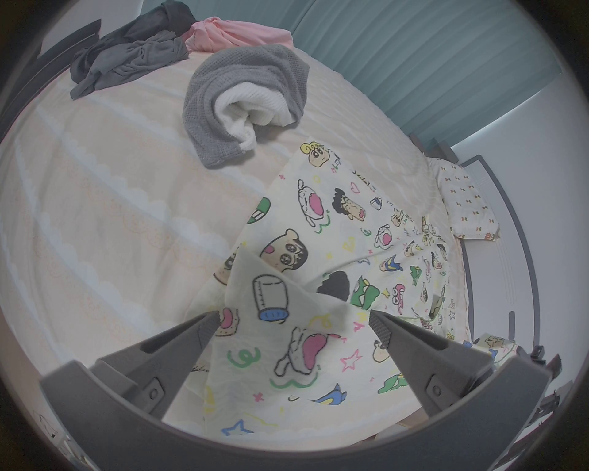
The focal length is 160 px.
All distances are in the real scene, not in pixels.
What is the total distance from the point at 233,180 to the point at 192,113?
86 millimetres

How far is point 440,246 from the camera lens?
0.367 m

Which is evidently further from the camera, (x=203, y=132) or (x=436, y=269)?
(x=436, y=269)

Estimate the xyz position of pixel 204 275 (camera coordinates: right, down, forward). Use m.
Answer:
(-0.070, 0.032, 0.113)

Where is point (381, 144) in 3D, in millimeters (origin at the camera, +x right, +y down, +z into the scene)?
(281, -292, 427)

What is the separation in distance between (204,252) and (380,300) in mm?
201

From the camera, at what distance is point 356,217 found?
21.5cm

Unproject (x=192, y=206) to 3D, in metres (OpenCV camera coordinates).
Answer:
(-0.089, -0.026, 0.125)

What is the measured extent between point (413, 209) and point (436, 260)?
0.513ft

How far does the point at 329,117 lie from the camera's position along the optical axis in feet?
1.024

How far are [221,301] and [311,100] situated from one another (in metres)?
0.435

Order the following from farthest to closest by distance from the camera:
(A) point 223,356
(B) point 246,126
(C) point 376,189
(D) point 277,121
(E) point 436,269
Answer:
(E) point 436,269 → (C) point 376,189 → (D) point 277,121 → (B) point 246,126 → (A) point 223,356

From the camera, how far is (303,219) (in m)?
0.173

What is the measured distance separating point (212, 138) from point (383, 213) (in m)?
0.275

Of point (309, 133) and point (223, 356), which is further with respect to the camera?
point (309, 133)

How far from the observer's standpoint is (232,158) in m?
0.160

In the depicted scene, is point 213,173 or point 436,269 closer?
point 213,173

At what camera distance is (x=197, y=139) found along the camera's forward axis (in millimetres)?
128

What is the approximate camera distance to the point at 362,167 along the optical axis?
283 mm

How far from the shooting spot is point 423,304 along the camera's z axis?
0.836ft

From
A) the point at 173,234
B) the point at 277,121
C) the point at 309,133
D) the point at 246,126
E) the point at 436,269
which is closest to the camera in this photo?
the point at 173,234

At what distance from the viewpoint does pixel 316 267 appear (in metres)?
0.159

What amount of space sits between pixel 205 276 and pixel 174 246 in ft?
0.115
